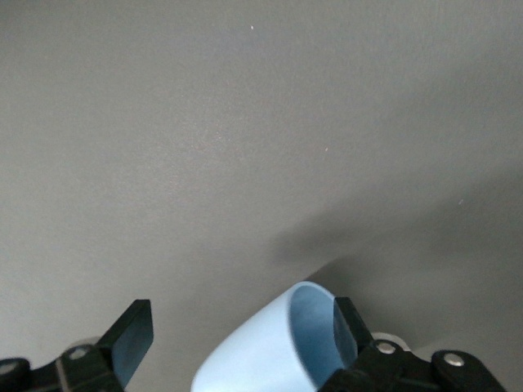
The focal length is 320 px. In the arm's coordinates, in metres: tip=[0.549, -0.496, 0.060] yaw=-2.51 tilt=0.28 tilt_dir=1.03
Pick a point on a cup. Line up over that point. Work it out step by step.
Cup: pixel (261, 359)
Going straight down, the gripper lands at: (274, 267)
Error right in the picture ≈ 0.012 m, ignoring height (the point only appears left of the landing spot because of the viewpoint)
Error up in the picture ≈ -0.016 m
Picture right, in the arm's axes = (cos(yaw), sin(yaw)) = (cos(-2.51), sin(-2.51)) = (-0.807, -0.590)
Picture up, in the arm's axes = (-sin(yaw), cos(yaw)) = (0.590, -0.807)
Move = error right × picture right + error up × picture up = 0.012 × (-0.807, -0.590) + (-0.016) × (0.590, -0.807) = (-0.019, 0.006) m
Goal = tip + move = (0.549, -0.496) + (-0.019, 0.006) = (0.530, -0.490) m
Length of the move = √((-0.019)² + 0.006²) = 0.01992 m
Lined up to begin with (within 0.02 m)? 0.01992 < 0.02, so yes
